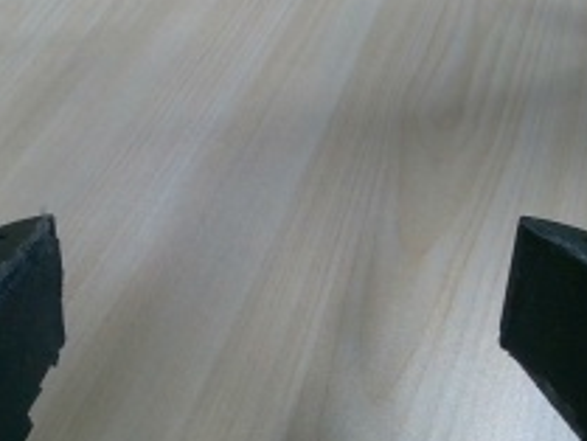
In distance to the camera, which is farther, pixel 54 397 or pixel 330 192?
pixel 330 192

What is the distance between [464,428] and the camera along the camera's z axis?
149 mm

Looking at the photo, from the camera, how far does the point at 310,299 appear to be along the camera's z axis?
16.3 cm

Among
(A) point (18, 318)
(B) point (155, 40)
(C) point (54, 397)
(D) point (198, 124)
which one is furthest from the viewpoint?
(B) point (155, 40)

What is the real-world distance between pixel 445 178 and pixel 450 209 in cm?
1.1

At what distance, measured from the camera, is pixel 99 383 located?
0.143 meters

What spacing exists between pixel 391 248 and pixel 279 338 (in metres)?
0.043

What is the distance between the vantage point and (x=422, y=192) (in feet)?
0.617

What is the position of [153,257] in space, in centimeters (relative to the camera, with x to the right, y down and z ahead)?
(-3.9, 1.0, 16.4)

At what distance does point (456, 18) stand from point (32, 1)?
0.161 metres

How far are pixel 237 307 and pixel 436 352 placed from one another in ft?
0.170

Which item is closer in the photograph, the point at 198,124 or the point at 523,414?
the point at 523,414

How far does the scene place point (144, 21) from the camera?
0.719ft

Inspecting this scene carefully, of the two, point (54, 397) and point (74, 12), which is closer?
point (54, 397)

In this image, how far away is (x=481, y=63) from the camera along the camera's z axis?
0.224m

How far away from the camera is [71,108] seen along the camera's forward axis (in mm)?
191

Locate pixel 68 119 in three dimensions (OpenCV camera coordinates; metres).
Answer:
(-0.072, -0.032, 0.189)

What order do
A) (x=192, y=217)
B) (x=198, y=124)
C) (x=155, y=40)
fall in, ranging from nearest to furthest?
(x=192, y=217)
(x=198, y=124)
(x=155, y=40)

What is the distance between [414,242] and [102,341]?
3.52 inches

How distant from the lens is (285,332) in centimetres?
15.7

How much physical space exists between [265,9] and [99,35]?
0.063 metres

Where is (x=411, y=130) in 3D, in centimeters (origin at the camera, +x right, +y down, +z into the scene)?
(3.8, -2.9, 20.2)

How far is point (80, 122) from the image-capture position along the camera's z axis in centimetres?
18.9
